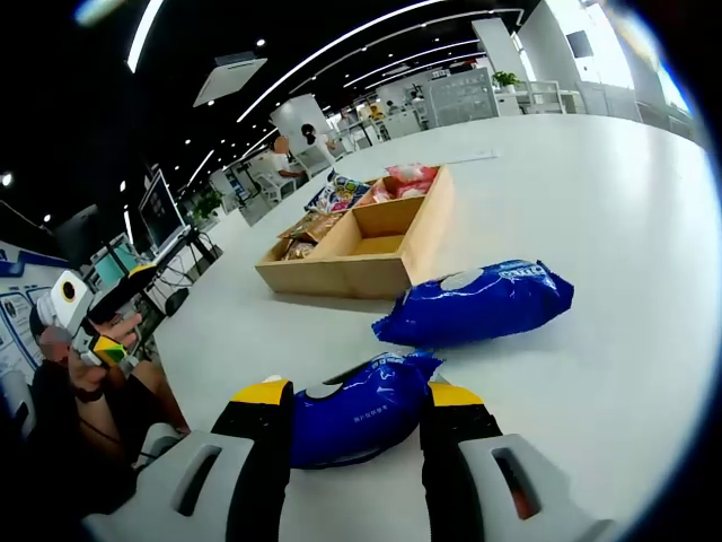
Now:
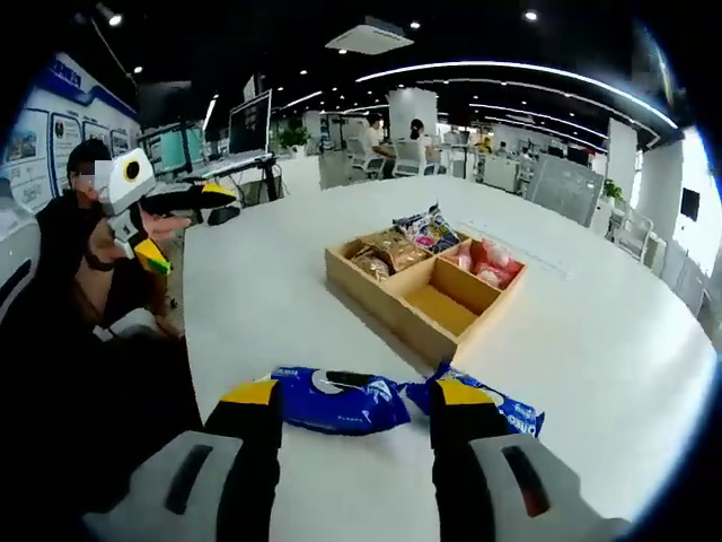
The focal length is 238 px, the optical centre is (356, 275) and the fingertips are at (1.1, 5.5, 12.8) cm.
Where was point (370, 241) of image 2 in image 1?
[288, 233]
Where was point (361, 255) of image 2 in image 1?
[288, 251]
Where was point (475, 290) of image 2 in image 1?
[404, 212]
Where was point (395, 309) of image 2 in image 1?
[332, 272]
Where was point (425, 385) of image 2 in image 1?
[395, 315]
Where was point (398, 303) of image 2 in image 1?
[328, 262]
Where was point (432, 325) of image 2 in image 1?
[365, 258]
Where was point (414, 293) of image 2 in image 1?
[351, 251]
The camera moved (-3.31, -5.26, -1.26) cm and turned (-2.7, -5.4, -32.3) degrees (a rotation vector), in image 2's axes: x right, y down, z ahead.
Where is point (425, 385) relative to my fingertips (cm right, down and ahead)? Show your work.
Match in image 1: (395, 315)
Lens distortion: too large to triangulate
Estimated depth: about 16.3 cm
Right of the camera: about 5.3 cm
Down from the camera: about 8.4 cm
From the fingertips = (right, down, depth) - fingertips = (5.3, 8.4, 16.3) - (1.1, 5.5, 12.8) = (4.2, 2.9, 3.5) cm
If I closed now, would that point be between the fingertips? no
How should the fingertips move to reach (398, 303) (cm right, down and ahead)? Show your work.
Match in image 1: (328, 262)
Lens distortion: small
With the camera's turn undone = (328, 262) rotated by (2.7, 5.4, 32.3) degrees = (364, 245)
Disparity in y = 245 - 303 = -58 px
Pixels from centre = 245 - 275 = -30 px
Depth = (focal length * move down - pixels from centre * move ahead) / disparity = (238 * (-5.26) - (-30) * (-1.26)) / (-58) = (-1251.88 - 37.8) / (-58) = -1289.68 / (-58) = 22.2 cm
Right of the camera = (x - centre x) * depth / focal length = (398 - 356) * 22.2 / 238 = 3.9 cm
Down from the camera = (y - centre y) * depth / focal length = (303 - 275) * 22.2 / 238 = 2.6 cm
From the fingertips = (right, down, depth) - fingertips = (3.9, 2.6, 22.2) - (1.1, 5.5, 12.8) = (2.8, -2.9, 9.4) cm
If I closed now, would that point be between the fingertips? no
